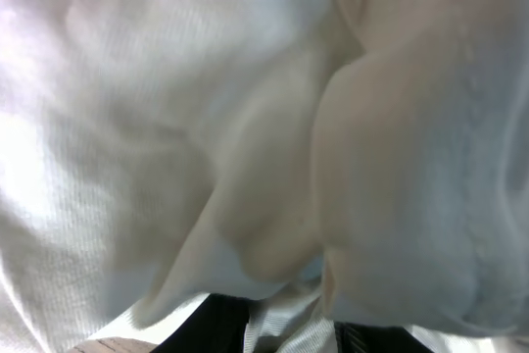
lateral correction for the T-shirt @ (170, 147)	left
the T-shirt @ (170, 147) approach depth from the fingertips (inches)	0.2
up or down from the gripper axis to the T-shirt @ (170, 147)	up
